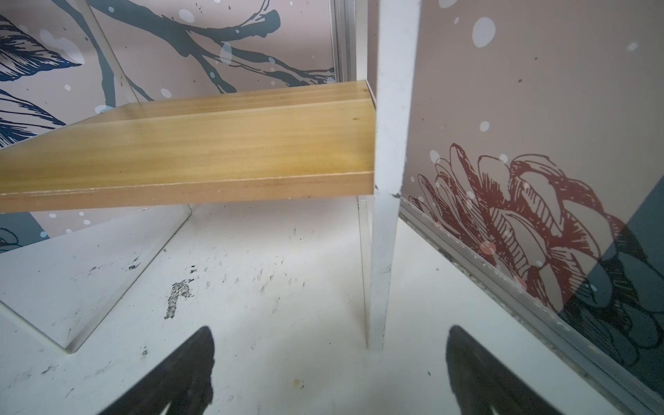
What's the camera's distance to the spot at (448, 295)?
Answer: Approx. 0.227m
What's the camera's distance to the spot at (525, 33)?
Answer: Approx. 0.195m
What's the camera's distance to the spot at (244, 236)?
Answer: Approx. 0.326m
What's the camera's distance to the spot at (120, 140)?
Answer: Approx. 0.174m
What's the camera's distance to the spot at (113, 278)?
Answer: Approx. 0.288m
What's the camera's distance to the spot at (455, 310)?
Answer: Approx. 0.215m
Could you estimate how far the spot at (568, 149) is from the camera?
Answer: Approx. 0.195m
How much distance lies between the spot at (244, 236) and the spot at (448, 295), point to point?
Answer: Approx. 0.258m
